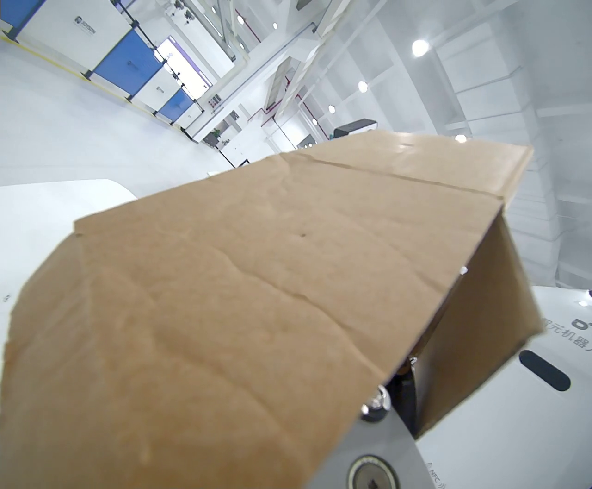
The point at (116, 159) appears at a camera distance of 232.6 cm.
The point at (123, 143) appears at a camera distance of 272.4 cm.
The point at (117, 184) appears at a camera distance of 54.5 cm.
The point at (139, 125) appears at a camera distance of 380.4 cm.
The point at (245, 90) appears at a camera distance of 550.9 cm.
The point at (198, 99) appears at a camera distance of 569.4 cm.
